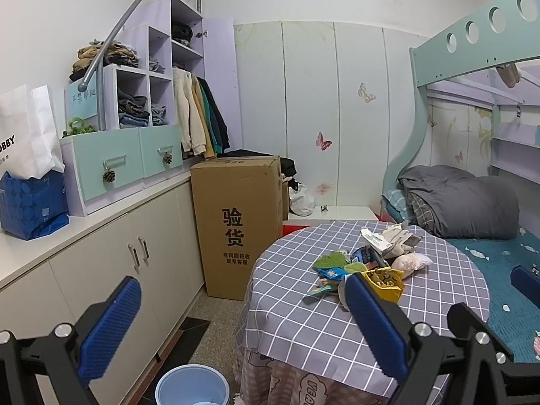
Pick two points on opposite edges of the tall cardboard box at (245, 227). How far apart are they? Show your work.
True size ~ 47.6 cm
Endpoints: (197, 232), (281, 224)
Apparent size = sqrt((281 - 197)**2 + (232 - 224)**2) = 84 px
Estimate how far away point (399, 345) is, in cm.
6.1
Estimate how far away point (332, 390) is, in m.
0.280
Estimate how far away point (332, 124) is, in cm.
170.2
